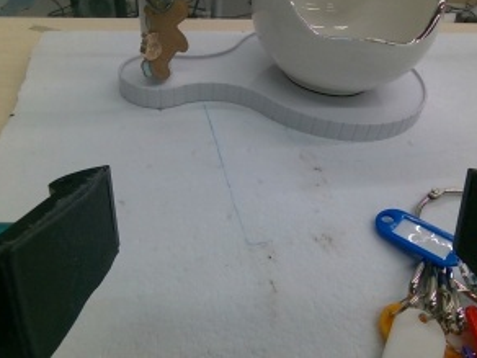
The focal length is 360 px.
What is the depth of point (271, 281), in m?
0.17
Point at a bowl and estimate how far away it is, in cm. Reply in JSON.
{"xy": [347, 18], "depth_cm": 30.3}
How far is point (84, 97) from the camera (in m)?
0.26
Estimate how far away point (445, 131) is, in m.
0.28
